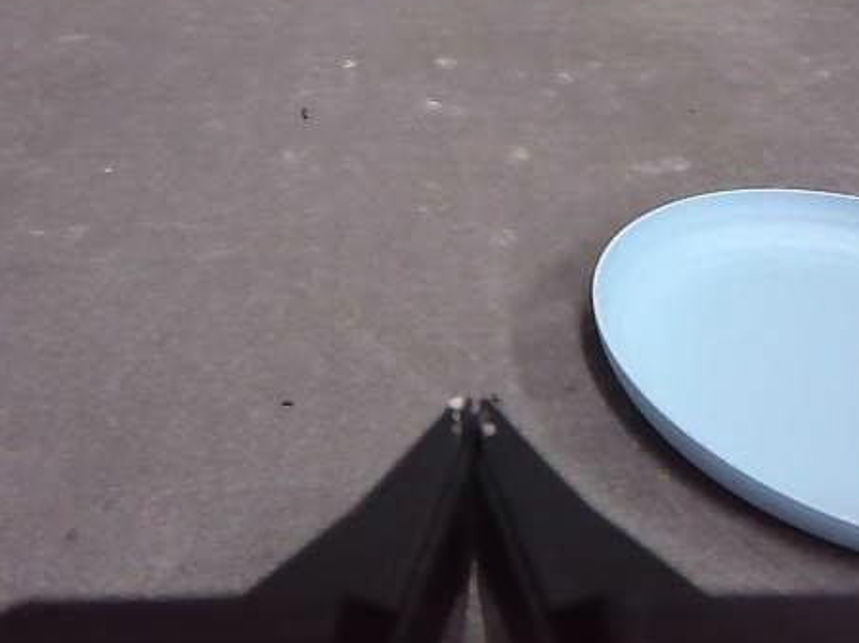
How much does the wrist need to advance for the fingertips to be even with the plate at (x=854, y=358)?

183 mm

Relative to my gripper, is the plate on the left or the right?

Right

